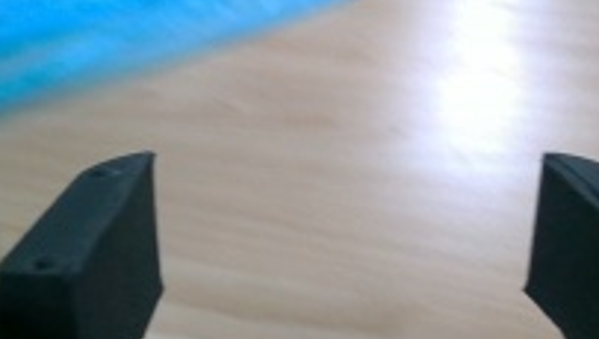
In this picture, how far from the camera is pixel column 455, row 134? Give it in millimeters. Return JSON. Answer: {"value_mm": 292}
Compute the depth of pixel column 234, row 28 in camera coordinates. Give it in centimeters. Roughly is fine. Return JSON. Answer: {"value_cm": 36}
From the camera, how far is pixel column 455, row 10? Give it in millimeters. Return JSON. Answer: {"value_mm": 382}
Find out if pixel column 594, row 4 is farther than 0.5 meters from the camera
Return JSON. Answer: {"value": false}
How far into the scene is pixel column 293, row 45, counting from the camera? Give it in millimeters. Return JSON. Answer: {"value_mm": 348}
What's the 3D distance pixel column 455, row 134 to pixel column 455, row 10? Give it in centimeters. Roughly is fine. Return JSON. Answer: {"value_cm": 12}
